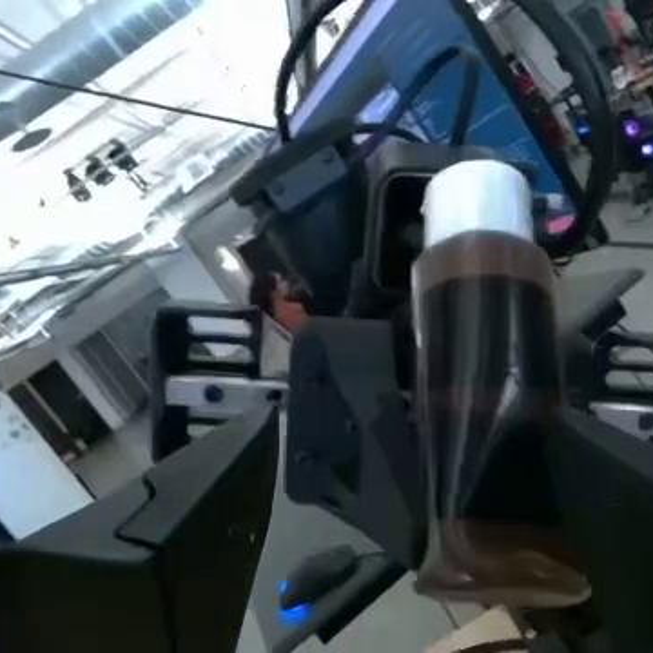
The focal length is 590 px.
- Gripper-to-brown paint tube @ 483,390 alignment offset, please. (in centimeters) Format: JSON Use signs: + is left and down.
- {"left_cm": -1.2, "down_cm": -0.7}
